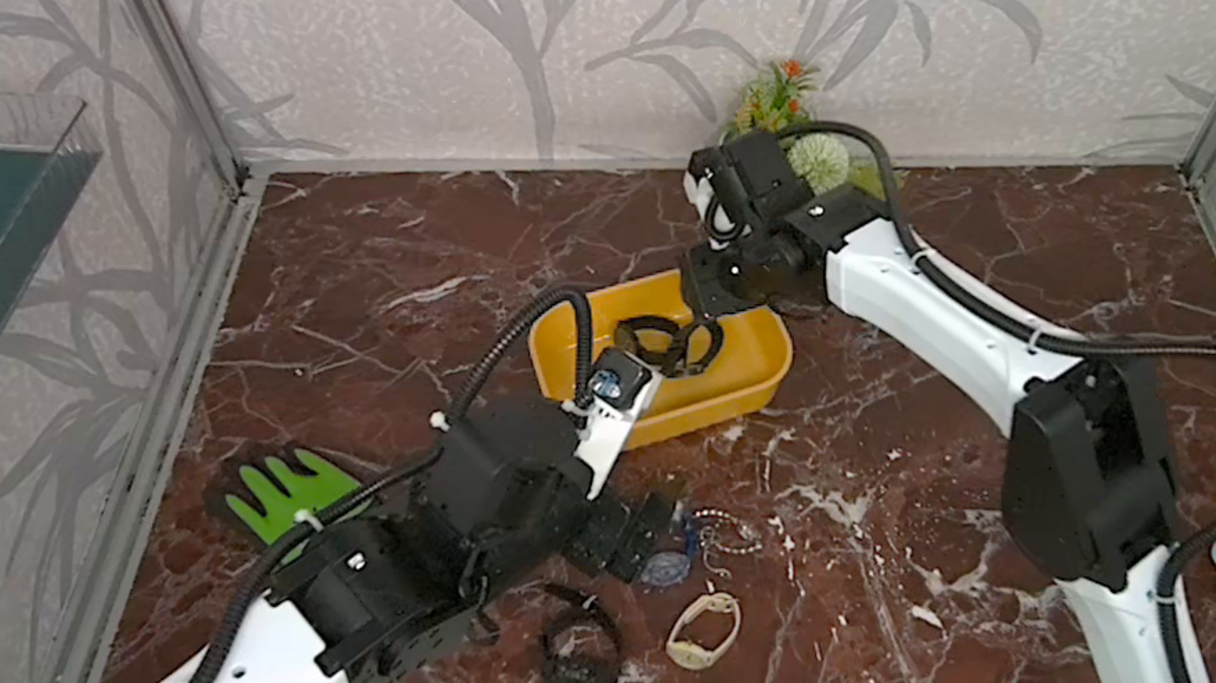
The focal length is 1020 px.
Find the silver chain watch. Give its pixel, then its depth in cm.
(731, 535), 92.6 cm
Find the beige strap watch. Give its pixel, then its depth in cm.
(710, 620), 88.3 cm
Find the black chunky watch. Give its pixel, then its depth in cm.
(578, 646), 87.3 cm
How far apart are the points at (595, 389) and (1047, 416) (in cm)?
25.9
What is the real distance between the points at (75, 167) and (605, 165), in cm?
61.4
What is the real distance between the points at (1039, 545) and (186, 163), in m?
1.022
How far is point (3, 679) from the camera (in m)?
0.866
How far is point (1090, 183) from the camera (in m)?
1.223
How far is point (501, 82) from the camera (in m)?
1.183
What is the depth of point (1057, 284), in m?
1.119
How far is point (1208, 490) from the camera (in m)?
0.968
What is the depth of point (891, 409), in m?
1.027
